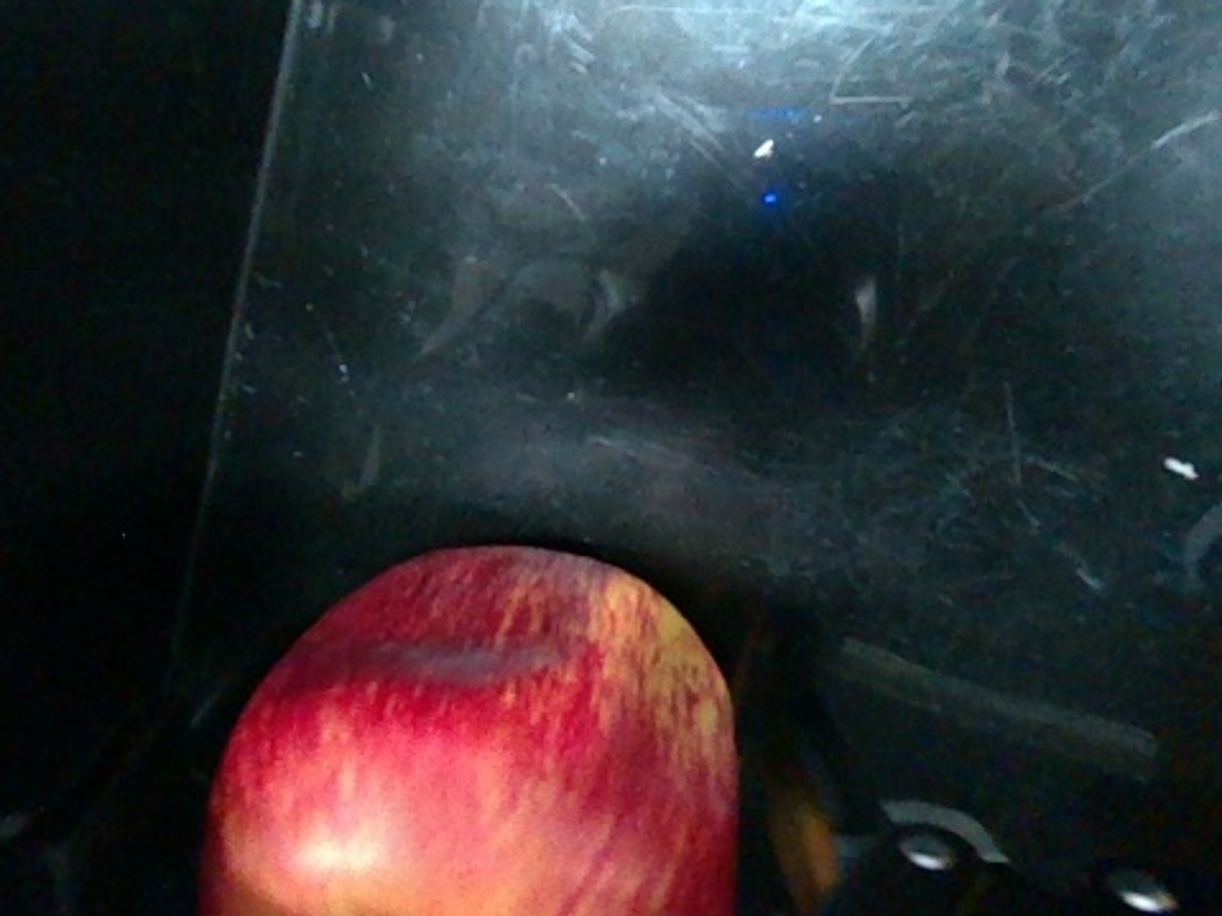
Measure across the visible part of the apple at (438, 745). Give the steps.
Actual size ≈ 6.1 cm
Opposite edges: (228, 745), (733, 745)
Apparent size = 733 - 228 = 505 px
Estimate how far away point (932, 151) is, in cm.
12.8
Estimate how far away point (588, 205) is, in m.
0.14
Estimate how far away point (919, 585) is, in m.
0.14
